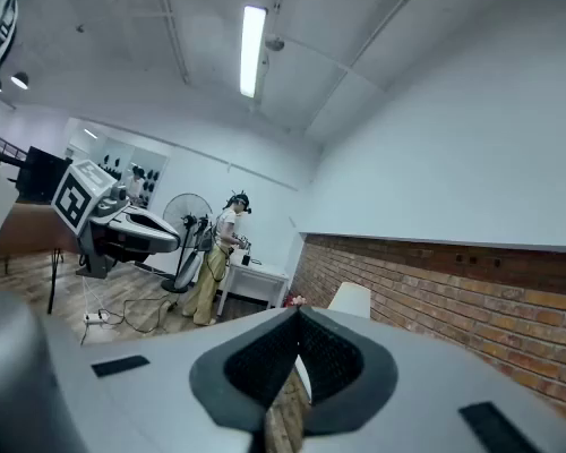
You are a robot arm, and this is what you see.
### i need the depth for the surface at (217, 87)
2.39 meters

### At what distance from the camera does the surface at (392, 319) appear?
0.83 meters

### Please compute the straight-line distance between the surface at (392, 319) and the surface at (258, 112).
3.33 meters

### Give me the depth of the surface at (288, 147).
2.80 meters

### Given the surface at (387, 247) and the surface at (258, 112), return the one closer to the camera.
the surface at (387, 247)

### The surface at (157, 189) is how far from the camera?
2.43 meters

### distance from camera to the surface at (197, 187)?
2.55 meters

